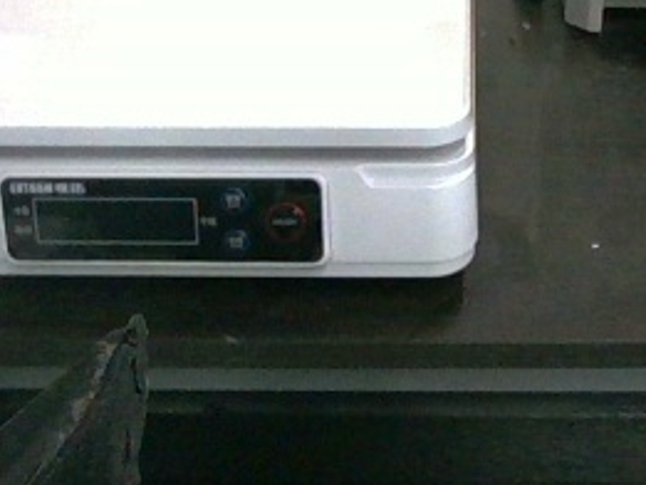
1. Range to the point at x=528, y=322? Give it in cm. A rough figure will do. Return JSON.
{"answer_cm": 42}
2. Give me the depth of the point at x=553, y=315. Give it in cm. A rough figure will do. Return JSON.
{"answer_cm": 42}
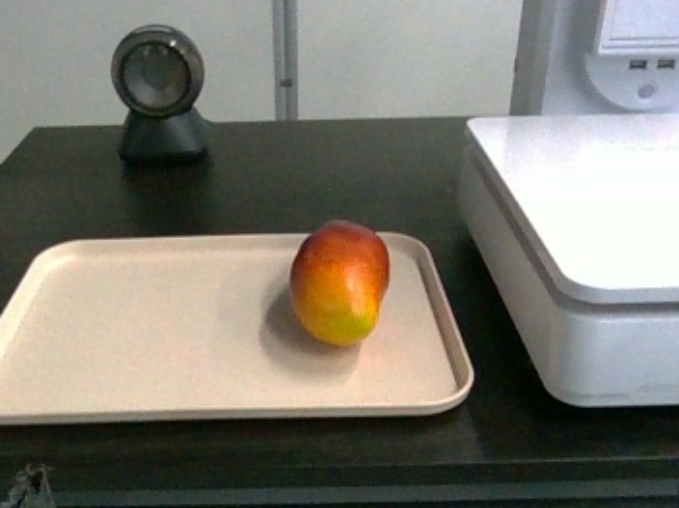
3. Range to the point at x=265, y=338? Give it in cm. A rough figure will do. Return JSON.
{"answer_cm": 50}
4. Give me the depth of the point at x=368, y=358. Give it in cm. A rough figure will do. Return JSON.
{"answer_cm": 49}
